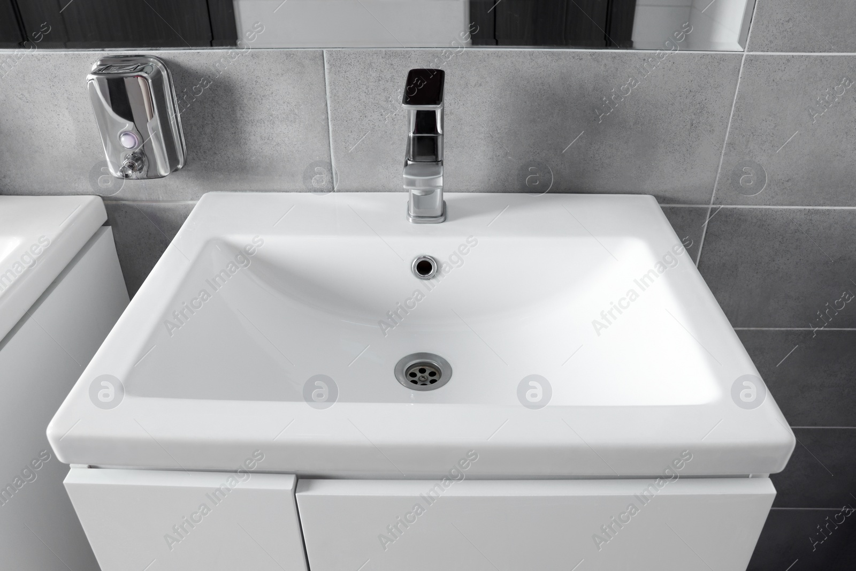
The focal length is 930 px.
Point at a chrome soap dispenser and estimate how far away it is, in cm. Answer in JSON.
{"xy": [137, 115], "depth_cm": 112.0}
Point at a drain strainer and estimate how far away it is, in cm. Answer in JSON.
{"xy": [423, 372], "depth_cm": 110.8}
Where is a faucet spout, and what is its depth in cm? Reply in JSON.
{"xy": [423, 146], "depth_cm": 105.5}
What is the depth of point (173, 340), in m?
0.979
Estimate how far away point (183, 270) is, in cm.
105.5
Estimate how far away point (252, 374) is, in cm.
104.2
